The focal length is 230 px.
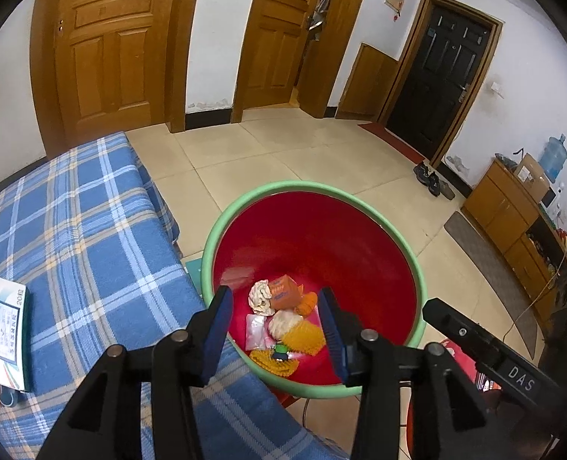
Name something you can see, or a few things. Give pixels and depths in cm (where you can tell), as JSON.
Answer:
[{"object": "crumpled tissue", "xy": [260, 292], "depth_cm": 40.2}, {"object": "orange box", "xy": [284, 292], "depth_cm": 40.1}, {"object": "white medicine box", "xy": [7, 333]}, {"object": "blue plaid desk", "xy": [75, 247]}, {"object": "red basin", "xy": [331, 247], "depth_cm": 35.7}]

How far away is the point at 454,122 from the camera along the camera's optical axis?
1704 mm

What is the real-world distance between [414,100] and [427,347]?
9.605 ft

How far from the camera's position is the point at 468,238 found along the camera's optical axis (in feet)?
4.377

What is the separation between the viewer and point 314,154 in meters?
1.505

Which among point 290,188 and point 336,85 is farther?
point 336,85

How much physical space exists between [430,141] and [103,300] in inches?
113.34

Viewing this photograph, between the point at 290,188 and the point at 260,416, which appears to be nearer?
the point at 260,416

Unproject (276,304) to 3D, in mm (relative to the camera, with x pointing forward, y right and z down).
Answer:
(398, -11, 134)

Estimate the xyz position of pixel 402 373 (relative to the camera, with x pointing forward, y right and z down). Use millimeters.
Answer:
(62, 43, 51)

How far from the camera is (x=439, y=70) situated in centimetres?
164.2

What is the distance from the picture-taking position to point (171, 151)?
1.195m

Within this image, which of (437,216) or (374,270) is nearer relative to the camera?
(374,270)

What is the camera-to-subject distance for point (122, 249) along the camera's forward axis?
0.157 metres

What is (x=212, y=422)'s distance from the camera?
0.322ft

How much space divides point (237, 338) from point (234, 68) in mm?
1542

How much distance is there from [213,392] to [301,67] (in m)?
2.614

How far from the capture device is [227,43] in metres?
1.049
